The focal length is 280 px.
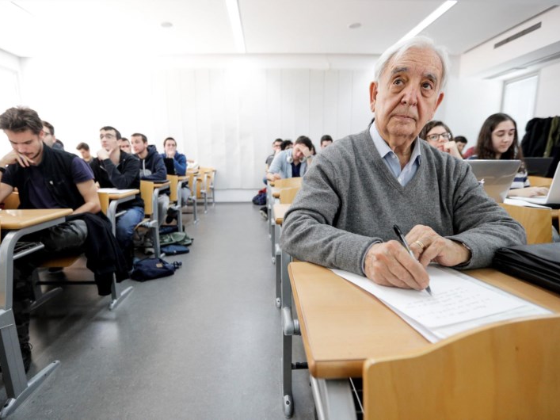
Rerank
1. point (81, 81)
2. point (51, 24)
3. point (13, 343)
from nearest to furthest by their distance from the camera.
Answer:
point (13, 343), point (51, 24), point (81, 81)

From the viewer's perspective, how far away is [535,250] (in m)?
0.67

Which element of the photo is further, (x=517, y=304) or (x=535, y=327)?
(x=517, y=304)

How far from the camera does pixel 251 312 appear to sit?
199 cm

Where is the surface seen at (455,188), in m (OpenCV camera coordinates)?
(0.59, -0.07, 0.95)

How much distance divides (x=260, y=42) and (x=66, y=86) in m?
4.34

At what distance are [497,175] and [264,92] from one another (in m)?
5.33

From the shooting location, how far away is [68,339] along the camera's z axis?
165cm

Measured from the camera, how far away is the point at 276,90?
6.13 meters

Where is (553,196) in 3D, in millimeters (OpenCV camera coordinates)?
(1543, -78, 1640)

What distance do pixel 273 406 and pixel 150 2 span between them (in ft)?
15.9

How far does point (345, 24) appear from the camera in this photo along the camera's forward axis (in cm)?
461

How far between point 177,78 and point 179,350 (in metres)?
5.93

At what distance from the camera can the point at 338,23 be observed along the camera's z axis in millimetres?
4575

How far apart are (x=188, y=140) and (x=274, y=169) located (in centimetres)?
322

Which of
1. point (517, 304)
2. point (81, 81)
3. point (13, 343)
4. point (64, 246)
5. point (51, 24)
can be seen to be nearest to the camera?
point (517, 304)

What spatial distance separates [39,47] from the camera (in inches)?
204

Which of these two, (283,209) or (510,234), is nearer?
(510,234)

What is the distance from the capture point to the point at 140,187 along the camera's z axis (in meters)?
2.85

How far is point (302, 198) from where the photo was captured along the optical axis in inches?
33.3

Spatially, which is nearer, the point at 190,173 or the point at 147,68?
the point at 190,173

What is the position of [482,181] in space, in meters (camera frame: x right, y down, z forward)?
(1.14, -0.16, 1.61)

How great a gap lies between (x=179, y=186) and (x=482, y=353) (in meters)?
3.95
